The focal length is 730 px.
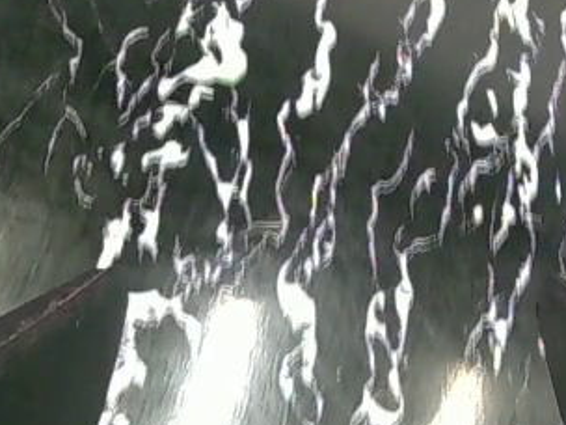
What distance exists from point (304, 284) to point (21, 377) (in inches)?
11.48

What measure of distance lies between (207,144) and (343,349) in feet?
0.434

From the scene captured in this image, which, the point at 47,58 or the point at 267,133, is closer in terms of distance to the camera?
the point at 47,58

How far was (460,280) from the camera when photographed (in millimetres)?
417

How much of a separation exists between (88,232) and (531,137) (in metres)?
0.263

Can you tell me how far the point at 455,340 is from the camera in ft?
1.362

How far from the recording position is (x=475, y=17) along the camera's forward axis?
0.427 metres

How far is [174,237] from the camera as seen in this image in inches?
14.74

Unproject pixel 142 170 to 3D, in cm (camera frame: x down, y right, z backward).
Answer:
(-2.1, -7.0, -37.1)

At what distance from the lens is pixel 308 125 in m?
0.396

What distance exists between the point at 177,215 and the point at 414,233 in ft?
0.437

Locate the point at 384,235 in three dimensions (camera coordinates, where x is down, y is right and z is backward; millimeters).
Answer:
(13, 57, -405)

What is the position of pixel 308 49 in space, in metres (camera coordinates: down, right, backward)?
(-0.090, 0.014, -0.397)

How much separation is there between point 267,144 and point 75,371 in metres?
0.271

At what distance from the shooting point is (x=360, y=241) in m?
0.401

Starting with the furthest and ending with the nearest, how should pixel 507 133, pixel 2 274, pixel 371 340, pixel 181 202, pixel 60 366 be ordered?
pixel 507 133 > pixel 371 340 > pixel 181 202 > pixel 2 274 > pixel 60 366

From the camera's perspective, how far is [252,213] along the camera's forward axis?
38.6 cm

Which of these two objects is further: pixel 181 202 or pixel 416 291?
pixel 416 291

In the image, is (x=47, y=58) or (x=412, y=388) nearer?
(x=47, y=58)

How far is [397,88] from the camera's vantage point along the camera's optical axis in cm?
41.1

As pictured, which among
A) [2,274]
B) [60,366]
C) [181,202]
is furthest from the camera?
[181,202]

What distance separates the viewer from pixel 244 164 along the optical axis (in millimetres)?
386

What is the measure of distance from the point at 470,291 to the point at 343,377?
91 mm
